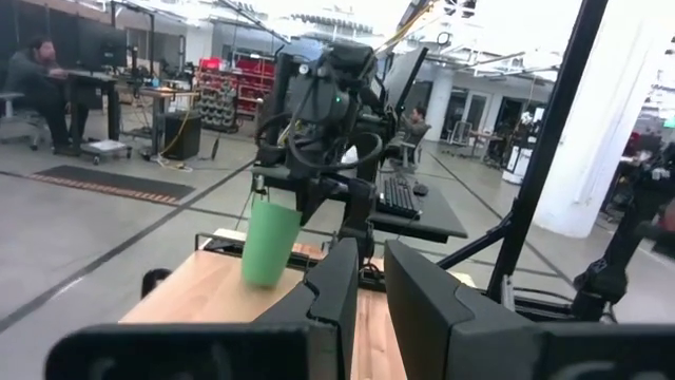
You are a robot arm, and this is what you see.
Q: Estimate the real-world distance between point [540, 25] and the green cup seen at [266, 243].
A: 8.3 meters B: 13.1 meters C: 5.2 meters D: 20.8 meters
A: C
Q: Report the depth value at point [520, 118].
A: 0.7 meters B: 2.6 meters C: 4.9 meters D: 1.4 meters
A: C
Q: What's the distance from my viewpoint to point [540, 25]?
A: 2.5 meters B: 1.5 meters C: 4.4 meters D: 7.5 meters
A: C
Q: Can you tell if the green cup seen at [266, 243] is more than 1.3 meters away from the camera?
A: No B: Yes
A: A
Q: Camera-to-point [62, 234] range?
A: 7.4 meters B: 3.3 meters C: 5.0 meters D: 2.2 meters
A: D
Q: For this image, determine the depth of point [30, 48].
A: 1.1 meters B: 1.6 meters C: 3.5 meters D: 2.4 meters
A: C
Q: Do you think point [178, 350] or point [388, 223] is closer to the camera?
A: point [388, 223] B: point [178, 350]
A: B
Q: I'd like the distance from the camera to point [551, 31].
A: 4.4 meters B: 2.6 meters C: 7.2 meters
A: A
